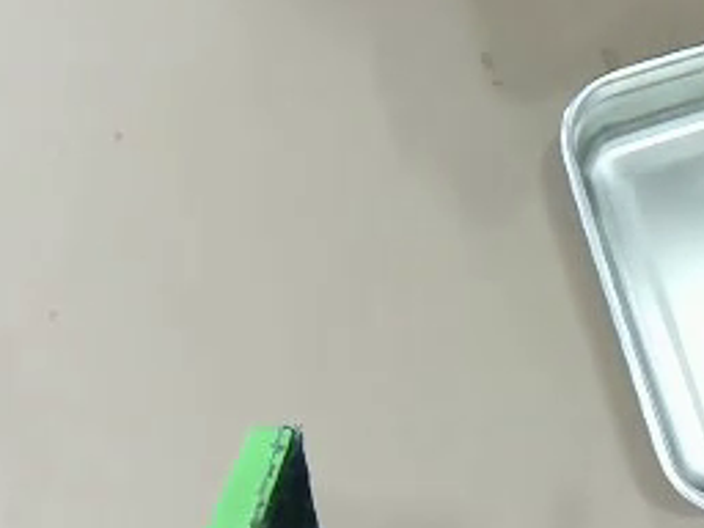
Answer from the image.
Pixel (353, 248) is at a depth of 45.6 cm.
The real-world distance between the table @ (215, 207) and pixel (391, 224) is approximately 8.7 cm.
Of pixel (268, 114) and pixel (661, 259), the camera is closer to pixel (661, 259).
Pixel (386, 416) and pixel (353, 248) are 7.8 cm apart.
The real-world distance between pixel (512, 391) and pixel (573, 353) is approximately 3.1 cm.
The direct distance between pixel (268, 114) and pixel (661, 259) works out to 20.0 cm.
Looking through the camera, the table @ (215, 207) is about 47.8 cm away.
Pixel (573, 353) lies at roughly 42.1 cm from the camera.
